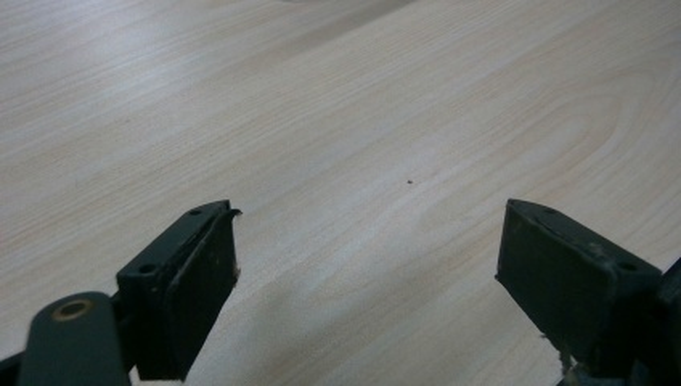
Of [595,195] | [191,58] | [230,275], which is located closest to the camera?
[230,275]

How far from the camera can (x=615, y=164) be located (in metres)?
0.15

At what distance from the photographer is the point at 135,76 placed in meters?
0.18

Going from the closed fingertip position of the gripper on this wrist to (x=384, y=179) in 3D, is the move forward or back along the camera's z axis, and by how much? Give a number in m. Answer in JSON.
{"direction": "forward", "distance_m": 0.035}

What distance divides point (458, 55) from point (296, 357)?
0.17m

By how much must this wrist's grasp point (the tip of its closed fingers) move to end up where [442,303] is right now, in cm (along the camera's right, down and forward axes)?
(2.7, 3.2, 1.0)

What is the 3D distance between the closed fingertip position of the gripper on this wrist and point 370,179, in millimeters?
37

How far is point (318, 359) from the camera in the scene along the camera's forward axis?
0.377ft

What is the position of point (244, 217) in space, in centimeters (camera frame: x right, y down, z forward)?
(-3.8, 1.0, 13.9)

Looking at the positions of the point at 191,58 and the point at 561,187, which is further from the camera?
the point at 191,58

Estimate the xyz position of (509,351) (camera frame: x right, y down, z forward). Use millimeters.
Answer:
(57, 53, 117)

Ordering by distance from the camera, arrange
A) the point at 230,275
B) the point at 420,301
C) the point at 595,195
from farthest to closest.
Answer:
the point at 595,195
the point at 420,301
the point at 230,275

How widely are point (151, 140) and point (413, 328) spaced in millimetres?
136

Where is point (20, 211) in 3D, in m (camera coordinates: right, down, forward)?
(-0.129, 0.007, 0.140)

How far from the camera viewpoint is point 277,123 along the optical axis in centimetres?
16.2

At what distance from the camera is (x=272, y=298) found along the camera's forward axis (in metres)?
0.12

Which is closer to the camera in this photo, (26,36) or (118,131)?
(118,131)

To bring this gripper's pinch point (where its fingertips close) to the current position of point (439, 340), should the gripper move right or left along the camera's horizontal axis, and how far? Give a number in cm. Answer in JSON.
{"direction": "right", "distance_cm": 2.4}

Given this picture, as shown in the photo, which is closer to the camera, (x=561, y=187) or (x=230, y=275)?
(x=230, y=275)

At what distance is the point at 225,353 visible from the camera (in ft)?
0.38

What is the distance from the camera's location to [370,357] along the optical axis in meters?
0.12

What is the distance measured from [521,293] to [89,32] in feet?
0.79

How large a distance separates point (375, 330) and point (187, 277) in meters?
0.07

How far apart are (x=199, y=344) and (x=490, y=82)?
17.1 centimetres

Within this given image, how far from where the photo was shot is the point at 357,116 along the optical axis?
16.4 centimetres

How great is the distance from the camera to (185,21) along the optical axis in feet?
0.65

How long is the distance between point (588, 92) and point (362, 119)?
0.12 m
